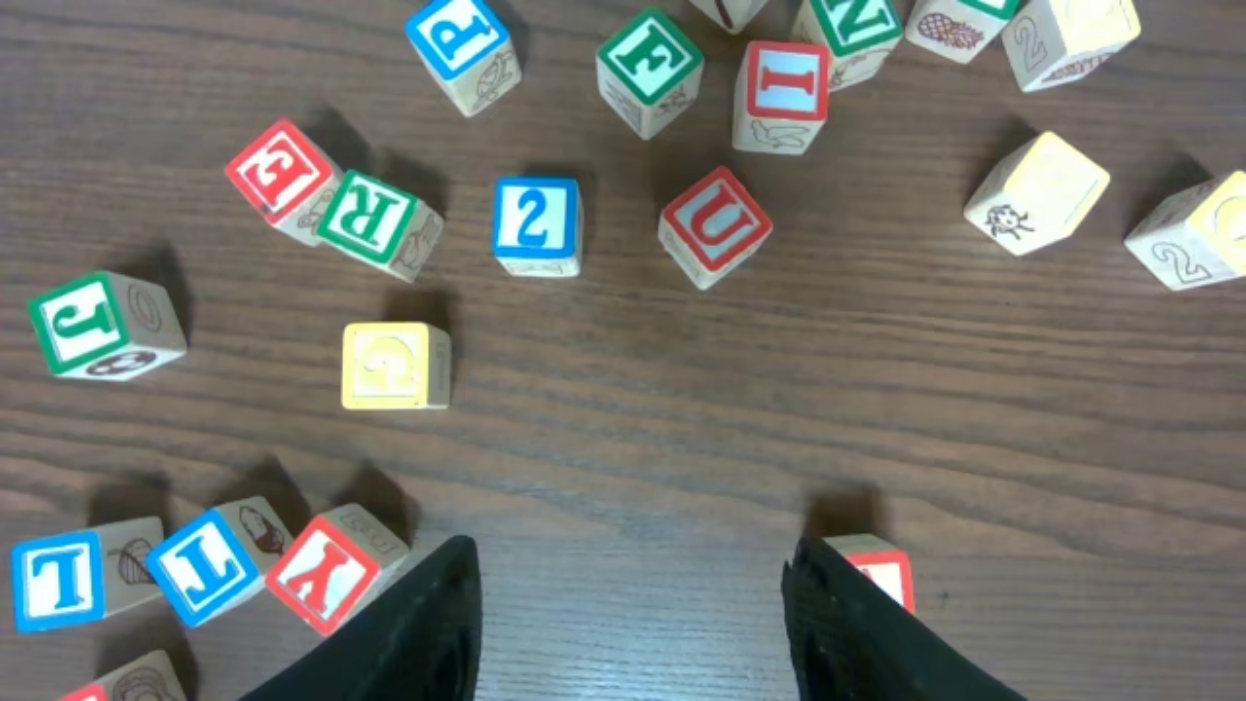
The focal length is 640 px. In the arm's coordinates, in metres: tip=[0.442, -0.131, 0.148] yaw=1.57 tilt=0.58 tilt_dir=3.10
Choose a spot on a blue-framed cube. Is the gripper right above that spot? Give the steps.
Blue-framed cube: at (59, 563)
Where the gripper would land: (613, 487)
Error right in the picture ≈ -0.190 m
Error up in the picture ≈ -0.025 m
Picture right, in the arm's axes = (cos(yaw), sin(yaw)) = (cos(1.57), sin(1.57)) = (0.001, 1.000)
Picture up, in the arm's axes = (-sin(yaw), cos(yaw)) = (-1.000, 0.001)
Move = error right * picture right + error up * picture up = -0.190 * (0.001, 1.000) + (-0.025) * (-1.000, 0.001) = (0.025, -0.190) m
Target = tip + move = (0.442, -0.131) + (0.025, -0.190) = (0.467, -0.321) m
Distance to move = sqrt(0.025^2 + (-0.190)^2) = 0.192 m
Lined up (within 0.02 m)? 0.192 >= 0.02, so no
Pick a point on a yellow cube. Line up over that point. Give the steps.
Yellow cube: at (396, 353)
Where the gripper would land: (613, 487)
Error right in the picture ≈ -0.077 m
Error up in the picture ≈ 0.048 m
Picture right, in the arm's axes = (cos(yaw), sin(yaw)) = (cos(1.57), sin(1.57)) = (0.001, 1.000)
Picture up, in the arm's axes = (-sin(yaw), cos(yaw)) = (-1.000, 0.001)
Move = error right * picture right + error up * picture up = -0.077 * (0.001, 1.000) + 0.048 * (-1.000, 0.001) = (-0.048, -0.077) m
Target = tip + move = (0.442, -0.131) + (-0.048, -0.077) = (0.394, -0.208) m
Distance to move = sqrt((-0.048)^2 + (-0.077)^2) = 0.091 m
Lined up before the move (within 0.02 m)? 0.091 >= 0.02, so no
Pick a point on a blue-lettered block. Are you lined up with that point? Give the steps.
Blue-lettered block: at (538, 211)
Where the gripper would land: (613, 487)
Error right in the picture ≈ -0.028 m
Error up in the picture ≈ 0.100 m
Picture right, in the arm's axes = (cos(yaw), sin(yaw)) = (cos(1.57), sin(1.57)) = (0.001, 1.000)
Picture up, in the arm's axes = (-sin(yaw), cos(yaw)) = (-1.000, 0.001)
Move = error right * picture right + error up * picture up = -0.028 * (0.001, 1.000) + 0.100 * (-1.000, 0.001) = (-0.100, -0.028) m
Target = tip + move = (0.442, -0.131) + (-0.100, -0.028) = (0.342, -0.159) m
Distance to move = sqrt((-0.100)^2 + (-0.028)^2) = 0.104 m
Lined up (within 0.02 m)? 0.104 >= 0.02, so no
